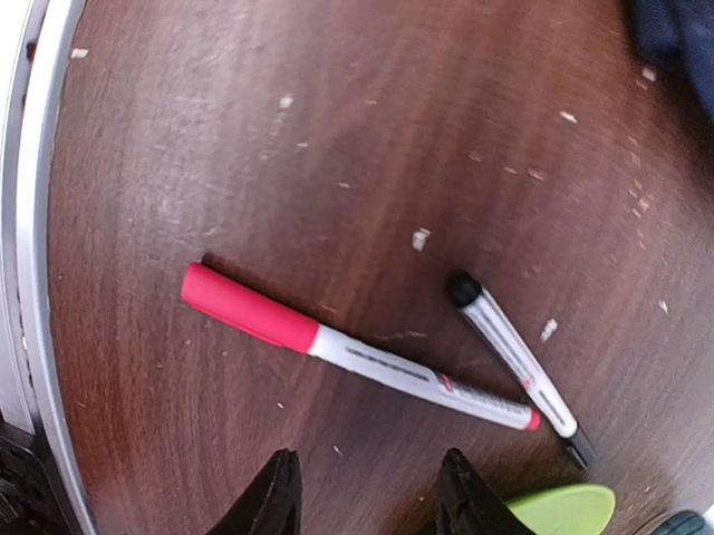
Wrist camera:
vertical offset of the red-capped marker at x=346, y=346 from the tool axis in the tool frame (metres)? Return JSON. Positive means down. Answer: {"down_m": -0.020}
Find a black-capped marker and give the pixel. Return JSON. Answer: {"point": [515, 366]}
